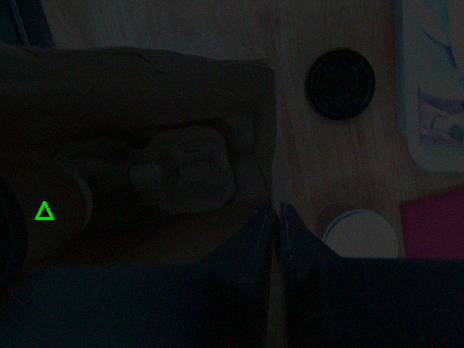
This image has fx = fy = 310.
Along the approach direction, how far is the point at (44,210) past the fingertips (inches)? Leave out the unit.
1.1

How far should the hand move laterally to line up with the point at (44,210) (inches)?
6.0 left

